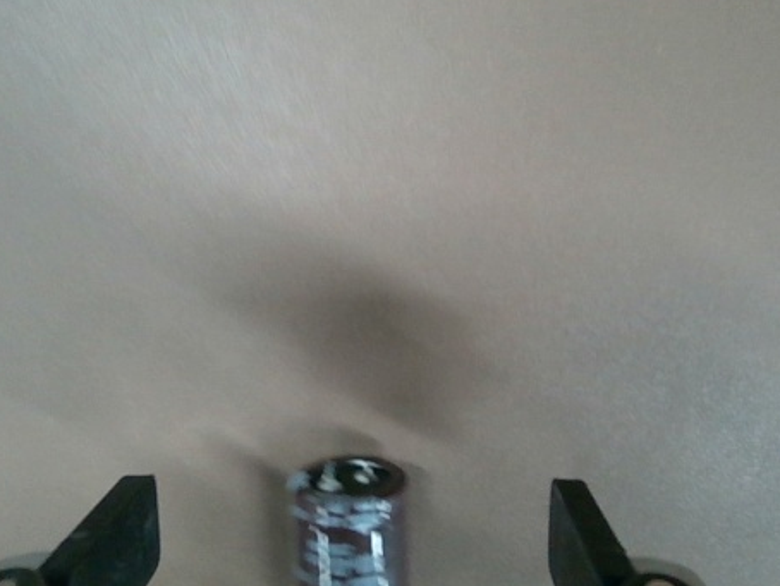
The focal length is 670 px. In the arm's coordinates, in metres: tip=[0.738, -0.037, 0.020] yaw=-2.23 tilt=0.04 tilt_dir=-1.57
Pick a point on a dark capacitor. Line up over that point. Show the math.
Dark capacitor: pixel (349, 557)
Going straight down, the gripper lands at: (353, 515)
Gap right in the image: about -0.001 m
Gap up in the image: about -0.008 m
Image right, in the arm's axes = (cos(yaw), sin(yaw)) = (cos(-2.23), sin(-2.23)) = (-0.612, -0.790)
Image up, in the arm's axes = (-sin(yaw), cos(yaw)) = (0.790, -0.612)
Move = gap right * image right + gap up * image up = -0.001 * (-0.612, -0.790) + (-0.008) * (0.790, -0.612) = (-0.006, 0.006) m
Goal = tip + move = (0.738, -0.037) + (-0.006, 0.006) = (0.732, -0.031) m
Length of the move = sqrt((-0.006)^2 + 0.006^2) = 0.008 m
Already lined up (within 0.02 m)? 0.008 < 0.02, so yes
